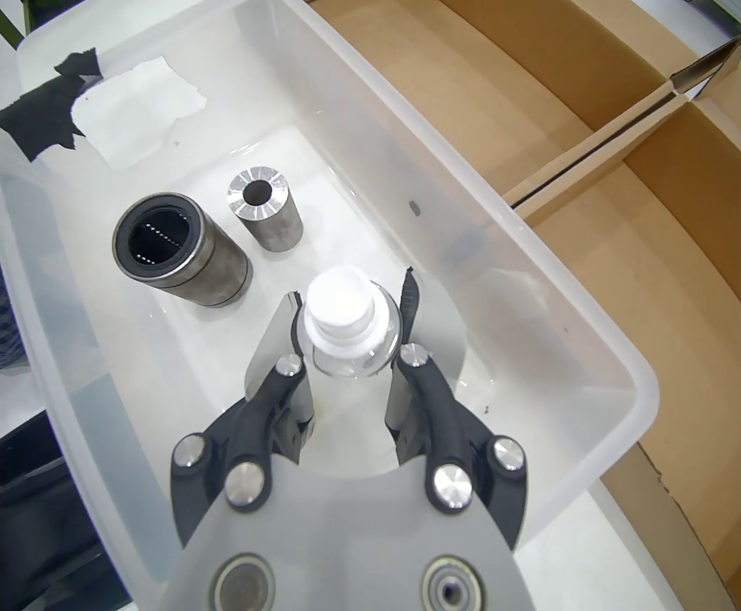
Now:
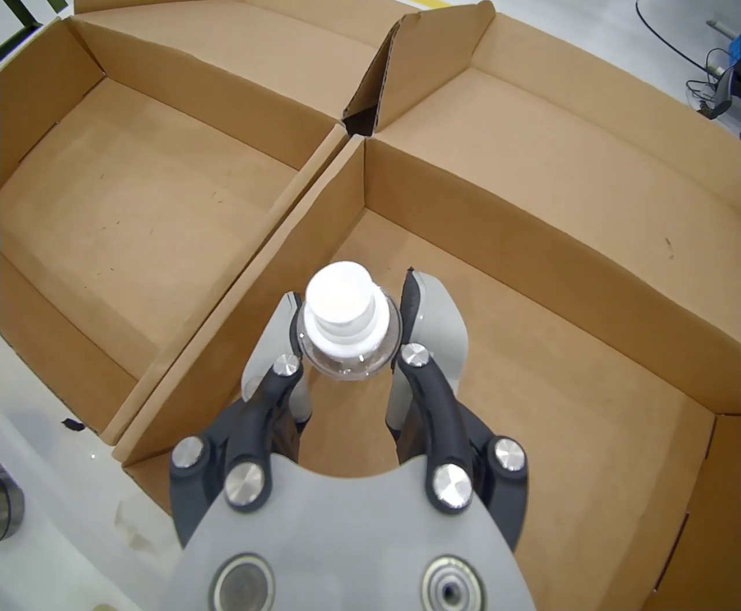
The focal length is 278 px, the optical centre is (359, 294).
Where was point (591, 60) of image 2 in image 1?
out of view
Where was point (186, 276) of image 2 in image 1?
[460, 153]
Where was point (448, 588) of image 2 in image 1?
on the gripper
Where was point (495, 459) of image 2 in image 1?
on the gripper
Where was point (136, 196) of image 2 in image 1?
[422, 73]
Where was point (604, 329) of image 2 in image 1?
out of view
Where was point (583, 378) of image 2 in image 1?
out of view
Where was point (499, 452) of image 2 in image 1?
on the gripper
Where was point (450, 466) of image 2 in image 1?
on the gripper
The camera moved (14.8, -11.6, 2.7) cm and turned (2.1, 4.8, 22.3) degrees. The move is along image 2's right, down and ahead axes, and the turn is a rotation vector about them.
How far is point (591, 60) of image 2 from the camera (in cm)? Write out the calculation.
Same point in image 1: out of view, so can't triangulate
Depth ≈ 23.6 cm
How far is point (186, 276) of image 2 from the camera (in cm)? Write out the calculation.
Same point in image 1: (460, 153)
Lens distortion: small
Corrected for the turn = (460, 153) rotated by (-2.1, -4.8, -22.3) degrees = (377, 146)
Parallax in x = 377 - 186 = 191 px
Pixels from centre = 377 - 359 = 18 px
Depth = (focal length × move right - pixels from centre × move ahead) / parallax = (278 × 14.8 - 18 × 2.7) / 191 = (4114.4 - 48.6) / 191 = 4065.8 / 191 = 21.3 cm
